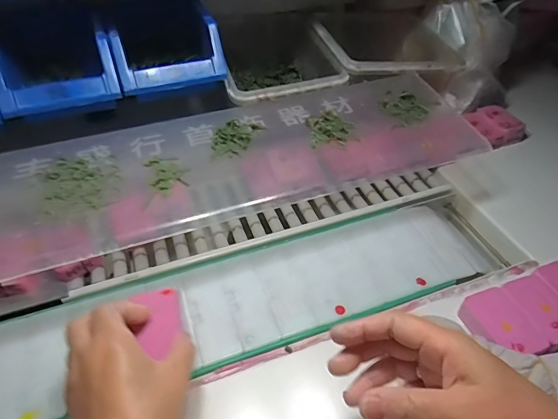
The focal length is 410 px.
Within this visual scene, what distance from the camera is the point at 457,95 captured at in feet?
2.104

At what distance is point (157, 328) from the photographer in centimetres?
35.1

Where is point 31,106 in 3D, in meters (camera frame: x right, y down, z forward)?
(-0.266, -0.111, 0.448)

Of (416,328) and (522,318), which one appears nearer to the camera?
(416,328)

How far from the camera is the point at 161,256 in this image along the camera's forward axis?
48.2 cm

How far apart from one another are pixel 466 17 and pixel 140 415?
0.646 metres

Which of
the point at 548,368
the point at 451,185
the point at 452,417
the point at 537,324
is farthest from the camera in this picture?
the point at 451,185

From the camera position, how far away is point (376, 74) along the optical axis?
0.543 metres

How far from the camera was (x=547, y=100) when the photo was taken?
86.8 cm

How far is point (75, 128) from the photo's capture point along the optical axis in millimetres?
666

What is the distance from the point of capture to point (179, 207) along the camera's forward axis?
19.41 inches

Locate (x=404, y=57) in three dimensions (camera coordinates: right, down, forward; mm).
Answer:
(209, -254, 680)

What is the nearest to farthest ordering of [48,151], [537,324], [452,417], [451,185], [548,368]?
[452,417], [548,368], [537,324], [48,151], [451,185]

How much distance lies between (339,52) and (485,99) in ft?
0.938

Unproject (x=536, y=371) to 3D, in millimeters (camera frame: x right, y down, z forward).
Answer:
(201, 126, 314)

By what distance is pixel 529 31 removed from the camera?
2.608 ft

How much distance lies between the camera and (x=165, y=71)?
1.604ft

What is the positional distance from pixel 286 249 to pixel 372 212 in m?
0.129

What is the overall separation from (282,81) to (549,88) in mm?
595

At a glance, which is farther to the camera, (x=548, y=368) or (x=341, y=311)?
(x=341, y=311)

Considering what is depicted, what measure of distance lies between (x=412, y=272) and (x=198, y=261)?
23.5 cm

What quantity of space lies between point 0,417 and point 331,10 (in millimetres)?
689

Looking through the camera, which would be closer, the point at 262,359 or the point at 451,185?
the point at 262,359
